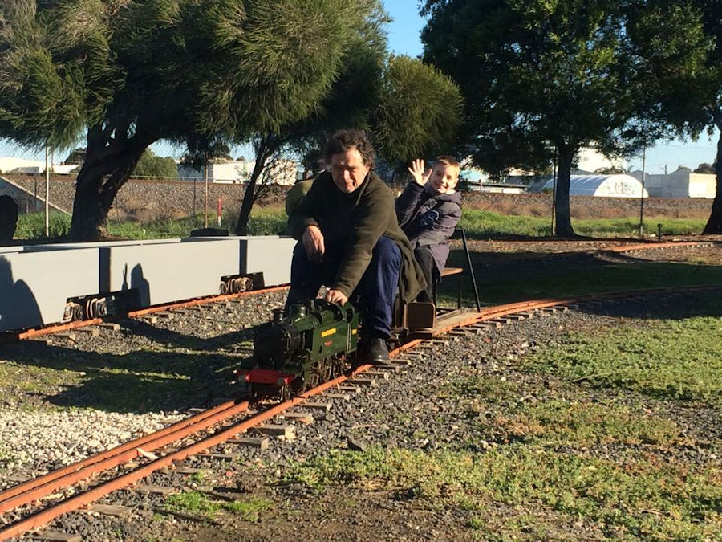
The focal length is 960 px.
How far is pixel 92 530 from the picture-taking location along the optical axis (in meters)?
4.23

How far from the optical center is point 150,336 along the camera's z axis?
1016 cm

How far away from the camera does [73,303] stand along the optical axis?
10547 mm

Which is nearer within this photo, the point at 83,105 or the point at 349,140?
the point at 349,140

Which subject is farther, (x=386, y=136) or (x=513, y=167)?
(x=513, y=167)

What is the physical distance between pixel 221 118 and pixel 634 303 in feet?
32.7

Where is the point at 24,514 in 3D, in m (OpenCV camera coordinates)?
(-1.56, 1.13, 4.43)

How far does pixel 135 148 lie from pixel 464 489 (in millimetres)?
19007

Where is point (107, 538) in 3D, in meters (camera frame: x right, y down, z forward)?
(-1.10, 1.16, 4.17)

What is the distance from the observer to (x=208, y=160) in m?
26.3

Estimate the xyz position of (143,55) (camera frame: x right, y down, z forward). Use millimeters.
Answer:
(-4482, -4441, 19672)

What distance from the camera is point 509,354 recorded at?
9.47 meters

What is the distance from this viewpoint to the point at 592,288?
1638cm

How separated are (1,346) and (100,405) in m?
2.69

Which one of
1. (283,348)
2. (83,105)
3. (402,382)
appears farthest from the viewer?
(83,105)

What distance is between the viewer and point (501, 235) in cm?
2984

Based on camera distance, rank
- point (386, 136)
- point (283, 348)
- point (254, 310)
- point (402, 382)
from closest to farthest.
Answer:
point (283, 348), point (402, 382), point (254, 310), point (386, 136)

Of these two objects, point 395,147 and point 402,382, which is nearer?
point 402,382

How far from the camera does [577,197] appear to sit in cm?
5353

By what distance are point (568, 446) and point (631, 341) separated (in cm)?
469

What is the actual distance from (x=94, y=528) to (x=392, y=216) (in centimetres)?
398

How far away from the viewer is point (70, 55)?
19.5 meters

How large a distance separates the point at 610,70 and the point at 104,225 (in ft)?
52.9
